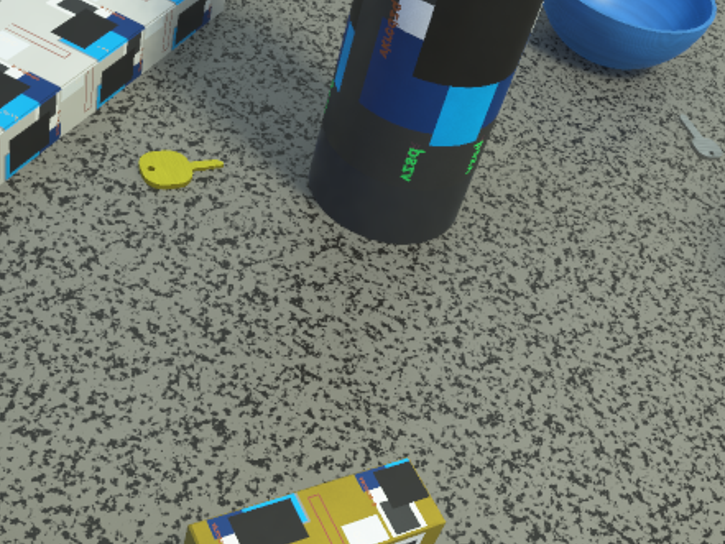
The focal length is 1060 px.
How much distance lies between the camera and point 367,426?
1.596 ft

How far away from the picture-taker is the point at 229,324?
510 millimetres

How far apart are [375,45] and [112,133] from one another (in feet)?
0.549

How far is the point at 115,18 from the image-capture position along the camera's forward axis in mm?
603

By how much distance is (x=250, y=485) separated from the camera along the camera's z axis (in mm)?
450

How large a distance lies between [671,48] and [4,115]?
1.423ft

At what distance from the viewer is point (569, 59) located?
0.753 metres

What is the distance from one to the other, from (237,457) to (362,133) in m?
0.176

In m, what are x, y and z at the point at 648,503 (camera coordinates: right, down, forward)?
(0.134, 0.109, 0.493)

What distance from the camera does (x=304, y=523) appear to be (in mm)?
356

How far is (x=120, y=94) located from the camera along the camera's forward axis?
24.04 inches

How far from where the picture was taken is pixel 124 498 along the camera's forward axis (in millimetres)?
433

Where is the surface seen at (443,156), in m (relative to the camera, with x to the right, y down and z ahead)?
(0.041, -0.058, 0.536)

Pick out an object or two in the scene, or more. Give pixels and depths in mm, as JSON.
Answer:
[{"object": "key", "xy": [701, 143], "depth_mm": 712}]
